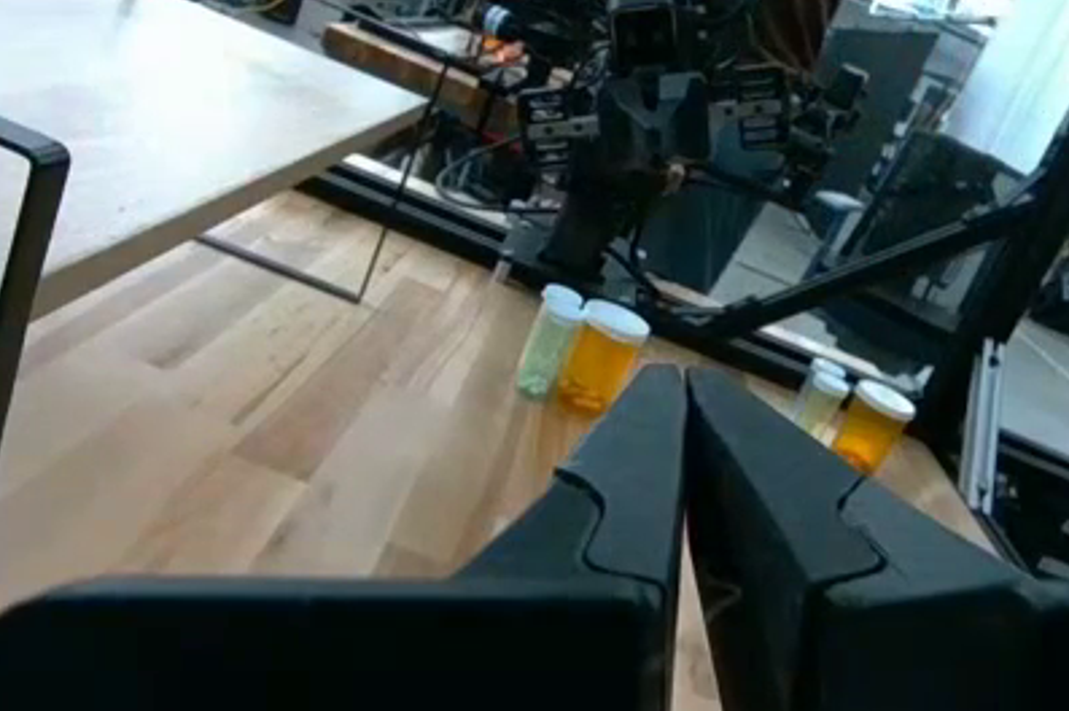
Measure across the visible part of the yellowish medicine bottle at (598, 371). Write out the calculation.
True span ≈ 7.1 cm
Edge pixels: (585, 410), (621, 309)
Apparent span = √((621 − 585)² + (410 − 309)²) = 107 px
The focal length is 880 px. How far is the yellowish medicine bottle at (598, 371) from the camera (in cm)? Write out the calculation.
Distance from the camera = focal length × true span ÷ apparent span = 880 × 7.1 ÷ 107 = 58.4 cm
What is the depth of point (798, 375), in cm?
77.5
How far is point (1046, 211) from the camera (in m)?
0.726
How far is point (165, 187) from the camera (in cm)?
26.1
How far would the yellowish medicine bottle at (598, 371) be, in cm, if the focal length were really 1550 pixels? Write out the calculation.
Distance from the camera = focal length × true span ÷ apparent span = 1550 × 7.1 ÷ 107 = 102.9 cm
